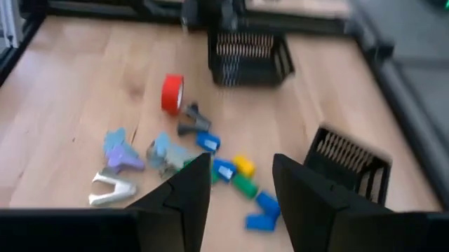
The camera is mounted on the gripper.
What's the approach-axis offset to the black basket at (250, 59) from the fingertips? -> Along the tool axis, the black basket at (250, 59) sits beyond the tool tip by 40 cm.
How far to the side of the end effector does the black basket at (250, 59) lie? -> With respect to the gripper tips, the lateral displacement of the black basket at (250, 59) is 4 cm to the right.
